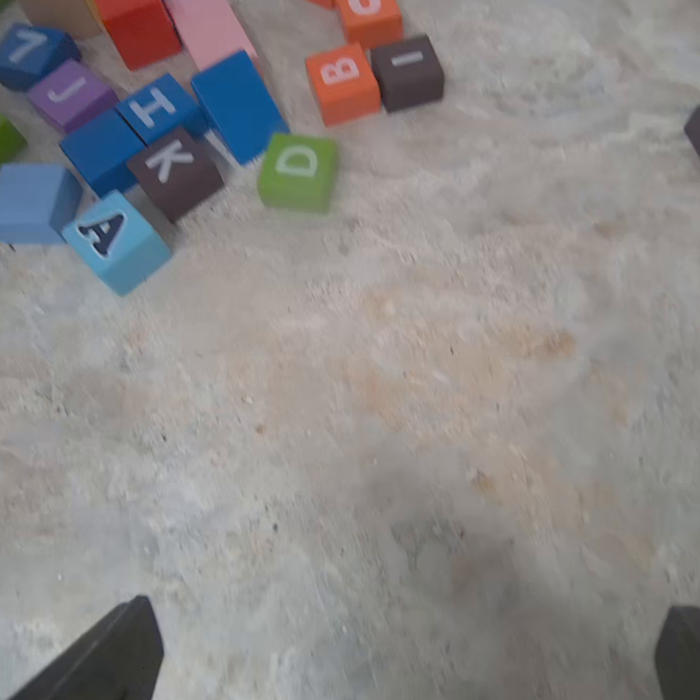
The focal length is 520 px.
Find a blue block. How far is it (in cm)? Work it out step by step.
Position in the image: (233, 94)
Edge pixels: (212, 124), (269, 92)
Apparent size = √((269 − 212)² + (124 − 92)²) = 65 px
Actual size ≈ 3.1 cm
Depth = focal length × actual size ÷ apparent size = 520 × 3.1 ÷ 65 = 24.8 cm
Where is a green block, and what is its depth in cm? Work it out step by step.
Position in the image: (295, 181)
Edge pixels: (293, 210), (302, 136)
Apparent size = √((302 − 293)² + (210 − 136)²) = 75 px
Actual size ≈ 3.3 cm
Depth = focal length × actual size ÷ apparent size = 520 × 3.3 ÷ 75 = 22.9 cm
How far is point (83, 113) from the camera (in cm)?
25.4
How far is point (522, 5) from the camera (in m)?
0.302
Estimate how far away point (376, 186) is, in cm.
25.7
